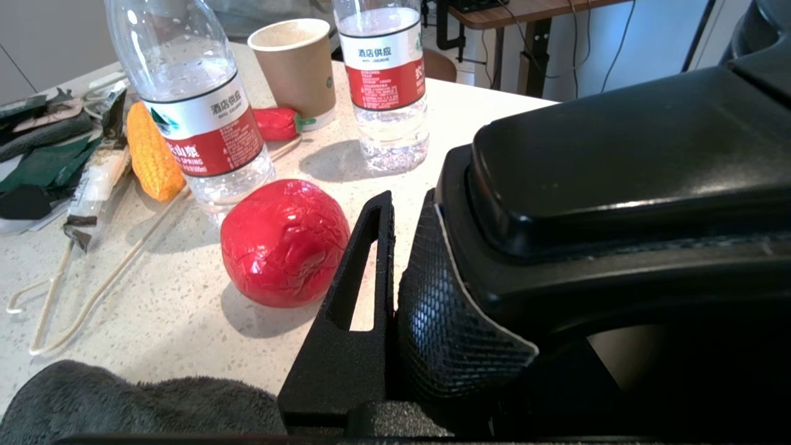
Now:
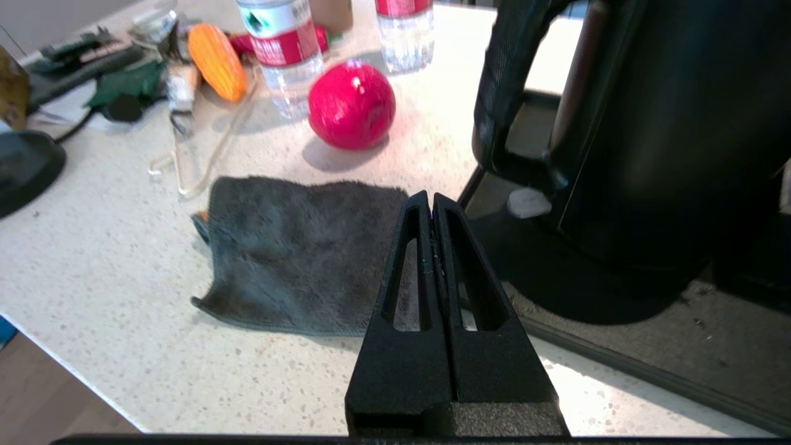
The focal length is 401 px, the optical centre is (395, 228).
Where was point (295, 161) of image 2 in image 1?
[209, 308]
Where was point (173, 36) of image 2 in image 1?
[117, 109]
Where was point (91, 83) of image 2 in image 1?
[18, 159]
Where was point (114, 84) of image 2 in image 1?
[31, 166]
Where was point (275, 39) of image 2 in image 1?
[190, 142]
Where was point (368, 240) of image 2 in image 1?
out of view
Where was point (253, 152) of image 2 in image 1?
[160, 285]
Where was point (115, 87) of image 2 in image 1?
[29, 171]
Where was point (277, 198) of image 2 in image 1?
[110, 430]
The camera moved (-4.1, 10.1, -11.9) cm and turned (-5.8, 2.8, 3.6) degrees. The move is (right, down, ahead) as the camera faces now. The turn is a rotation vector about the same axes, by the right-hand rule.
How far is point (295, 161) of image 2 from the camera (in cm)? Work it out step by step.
Match in image 1: (209, 308)
Lens distortion: small
Without the rotation = (209, 308) rotated by (5.8, -2.8, -3.6) degrees = (192, 280)
Disparity in y = 280 - 161 = 119 px
Pixels from centre = 280 - 228 = 52 px
Depth = (focal length * move down - pixels from centre * move ahead) / disparity = (401 * 10.1 - 52 * (-11.9)) / 119 = (4050.1 - (-618.8)) / 119 = 4668.9 / 119 = 39.2 cm
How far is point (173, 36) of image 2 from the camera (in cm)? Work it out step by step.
Match in image 1: (117, 109)
Lens distortion: small
Without the rotation = (117, 109) rotated by (5.8, -2.8, -3.6) degrees = (68, 78)
Disparity in x = 68 - 173 = -105 px
Pixels from centre = 68 - 395 = -327 px
Depth = (focal length * move right - pixels from centre * move ahead) / disparity = (401 * (-4.1) - (-327) * (-11.9)) / (-105) = (-1644.1 - 3891.3) / (-105) = -5535.4 / (-105) = 52.7 cm
